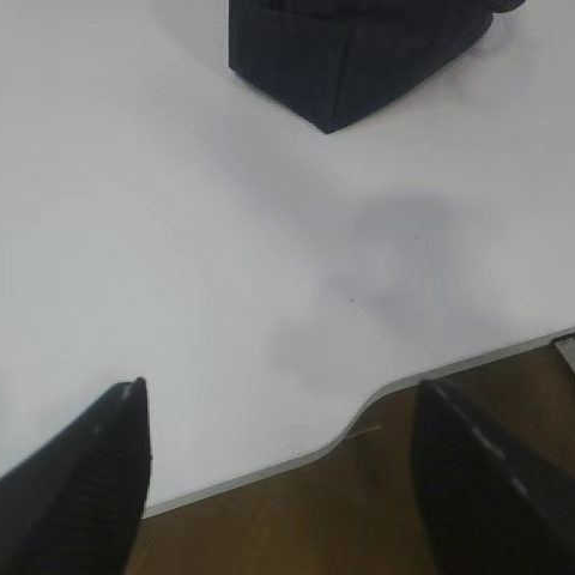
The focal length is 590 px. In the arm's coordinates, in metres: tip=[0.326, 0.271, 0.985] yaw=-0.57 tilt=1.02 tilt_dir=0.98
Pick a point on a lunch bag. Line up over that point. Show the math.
Lunch bag: pixel (349, 54)
Where the gripper would land: below the picture
Gap right in the picture ≈ 0.056 m
Gap up in the picture ≈ 0.342 m
Picture right, in the arm's axes = (cos(yaw), sin(yaw)) = (cos(-0.57), sin(-0.57)) = (0.842, -0.540)
Picture up, in the arm's axes = (-sin(yaw), cos(yaw)) = (0.540, 0.842)
Move = gap right * picture right + gap up * picture up = 0.056 * (0.842, -0.540) + 0.342 * (0.540, 0.842) = (0.232, 0.258) m
New position = tip + move = (0.326, 0.271) + (0.232, 0.258) = (0.558, 0.529) m
Length of the move = sqrt(0.232^2 + 0.258^2) = 0.347 m
Already lined up (within 0.02 m)? 0.347 >= 0.02, so no
